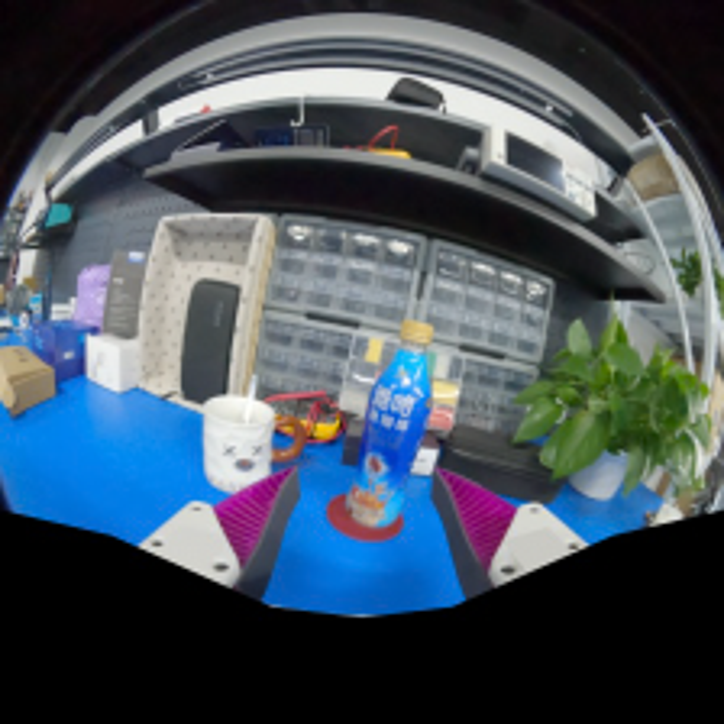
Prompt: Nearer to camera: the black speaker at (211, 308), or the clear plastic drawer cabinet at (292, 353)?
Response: That's the black speaker.

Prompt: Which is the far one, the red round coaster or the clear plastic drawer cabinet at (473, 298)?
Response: The clear plastic drawer cabinet.

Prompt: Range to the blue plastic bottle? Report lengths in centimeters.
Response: Close to 23.7 cm.

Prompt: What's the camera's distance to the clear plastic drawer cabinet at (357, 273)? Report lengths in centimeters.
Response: The camera is 49.0 cm from the clear plastic drawer cabinet at (357, 273).

